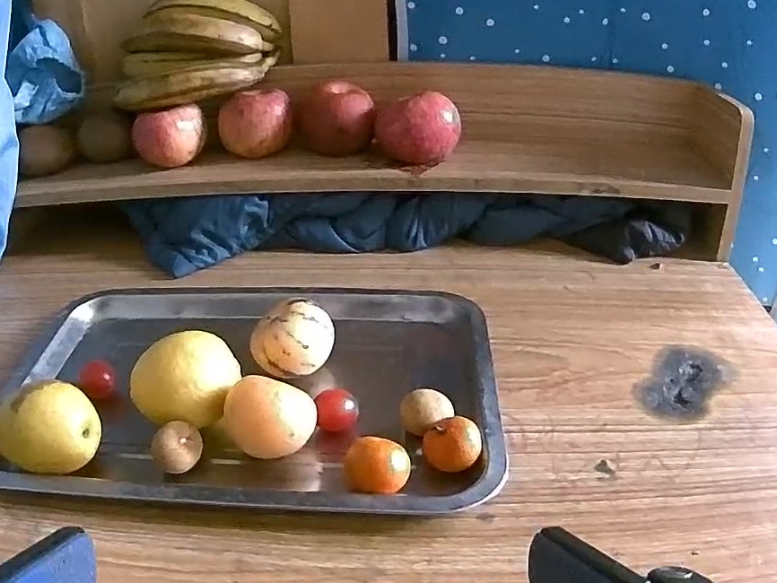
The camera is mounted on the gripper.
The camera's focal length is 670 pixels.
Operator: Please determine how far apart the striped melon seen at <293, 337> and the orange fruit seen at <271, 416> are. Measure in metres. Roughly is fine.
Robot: I'd say 0.07 m.
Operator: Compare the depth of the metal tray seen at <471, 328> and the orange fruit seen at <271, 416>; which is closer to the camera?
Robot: The orange fruit, by the look of it.
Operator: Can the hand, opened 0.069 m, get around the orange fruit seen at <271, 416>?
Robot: yes
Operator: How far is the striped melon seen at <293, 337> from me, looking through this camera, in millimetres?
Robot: About 389 mm from the camera.
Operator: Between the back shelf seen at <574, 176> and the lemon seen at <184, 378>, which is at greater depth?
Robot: That would be the back shelf.
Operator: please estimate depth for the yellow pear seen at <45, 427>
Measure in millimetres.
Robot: Close to 330 mm.
